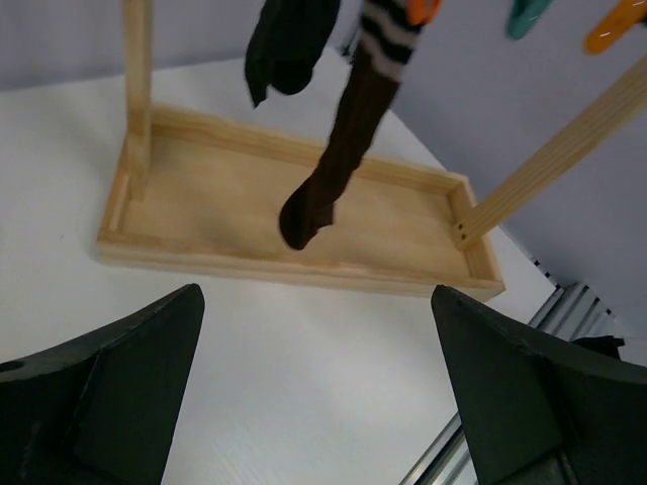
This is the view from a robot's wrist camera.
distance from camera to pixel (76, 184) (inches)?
Close to 19.4 inches.
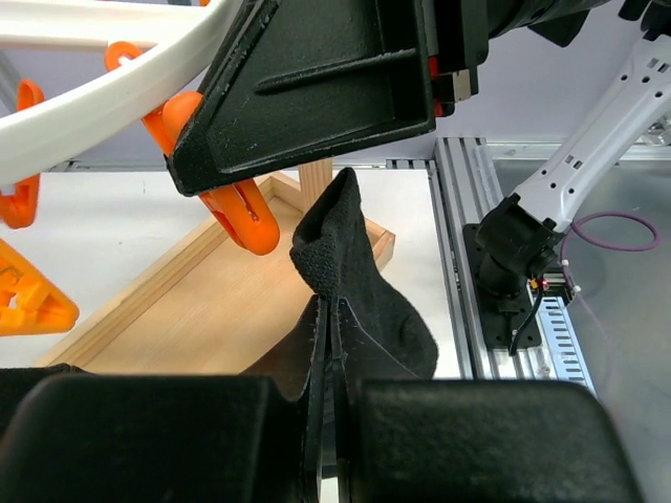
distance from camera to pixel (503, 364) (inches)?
Close to 19.9 inches.
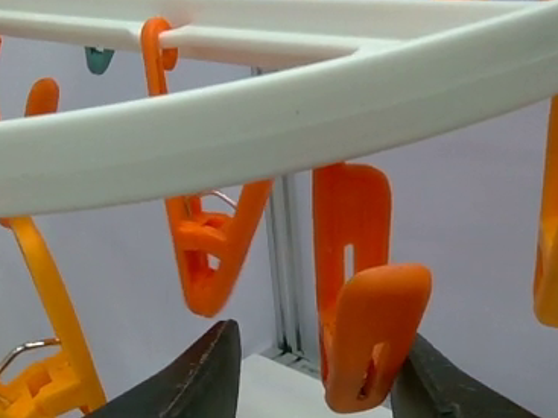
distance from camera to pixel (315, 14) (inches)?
Close to 5.0 inches.
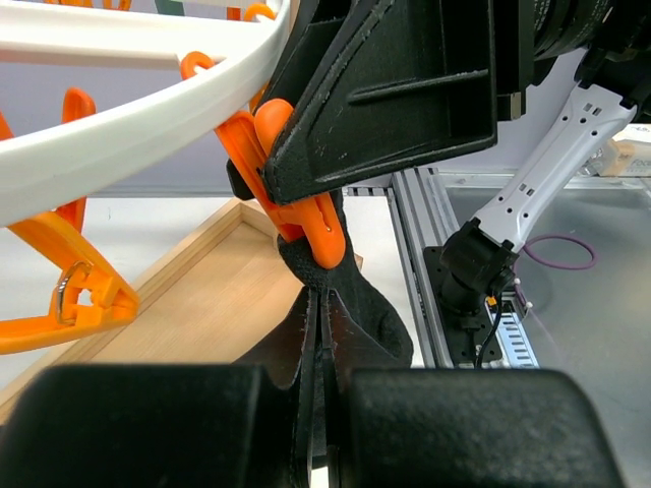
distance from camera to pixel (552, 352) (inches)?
Close to 21.8 inches.
